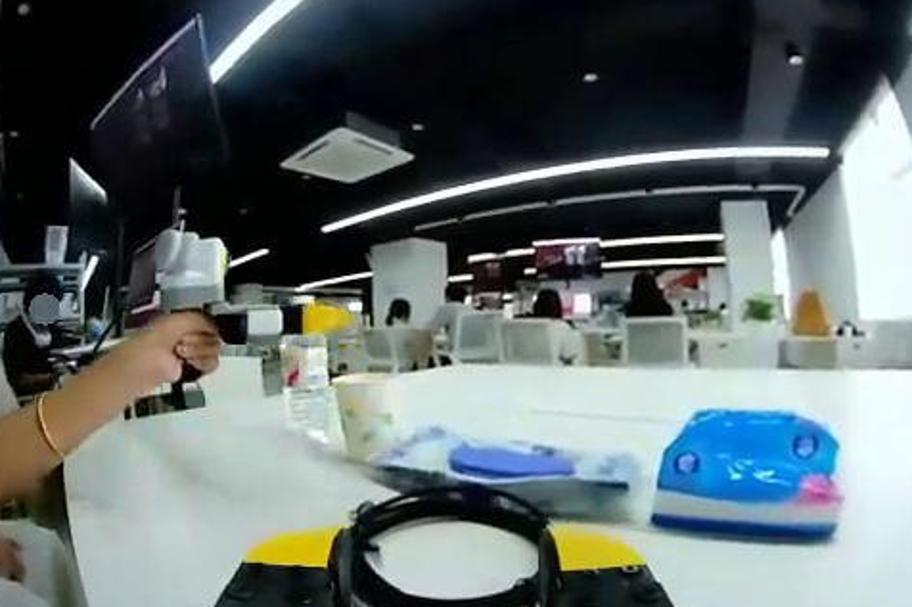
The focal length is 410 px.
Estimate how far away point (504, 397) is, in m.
0.725
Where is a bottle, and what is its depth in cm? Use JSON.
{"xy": [309, 393], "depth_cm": 48.4}
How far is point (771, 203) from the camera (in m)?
4.051
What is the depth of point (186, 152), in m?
0.706
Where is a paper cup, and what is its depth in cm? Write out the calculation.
Pixel: (364, 393)
Endpoints: (341, 419), (393, 413)
Span in pixels = sqrt((393 - 341)**2 + (419 - 413)**2) = 52 px
Real span ~ 5.1 cm
Distance from the camera = focal length * real span / span in pixels = 410 * 5.1 / 52 = 40.2 cm
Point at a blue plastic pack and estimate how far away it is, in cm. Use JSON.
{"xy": [752, 473], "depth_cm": 18.6}
